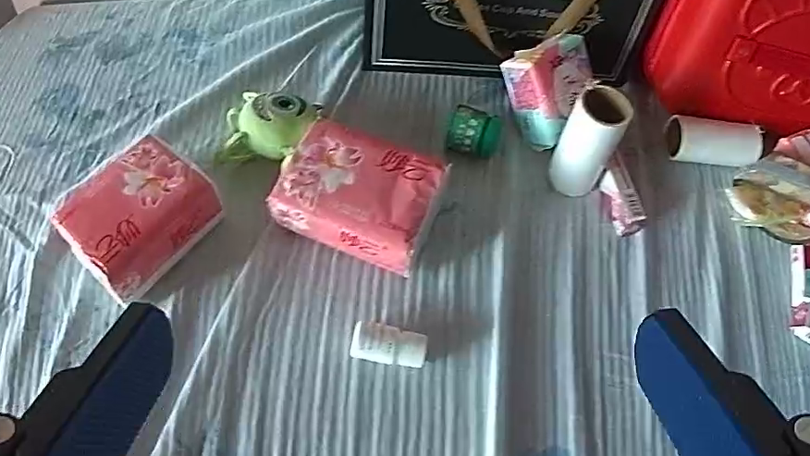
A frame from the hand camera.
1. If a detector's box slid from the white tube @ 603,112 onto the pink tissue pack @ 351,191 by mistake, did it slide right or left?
left
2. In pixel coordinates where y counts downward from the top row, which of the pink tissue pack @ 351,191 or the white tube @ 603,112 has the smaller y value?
the white tube
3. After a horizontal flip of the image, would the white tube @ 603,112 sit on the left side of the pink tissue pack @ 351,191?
yes
